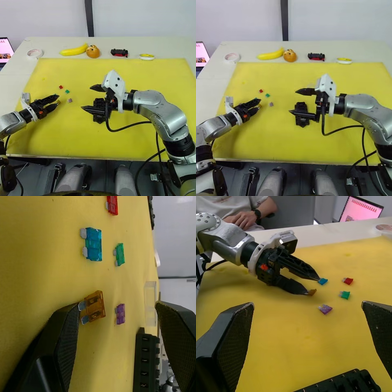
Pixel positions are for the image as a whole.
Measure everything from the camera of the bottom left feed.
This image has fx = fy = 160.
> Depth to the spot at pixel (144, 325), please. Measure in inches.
Approx. 12.9 in
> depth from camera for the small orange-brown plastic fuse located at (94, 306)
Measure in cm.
Approx. 10.1 cm
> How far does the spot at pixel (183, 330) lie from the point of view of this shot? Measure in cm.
Approx. 6.4 cm
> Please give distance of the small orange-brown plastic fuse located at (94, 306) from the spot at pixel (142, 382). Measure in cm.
Approx. 17.3 cm
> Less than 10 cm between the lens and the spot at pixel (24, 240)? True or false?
True
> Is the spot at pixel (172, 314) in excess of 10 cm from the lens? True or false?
False
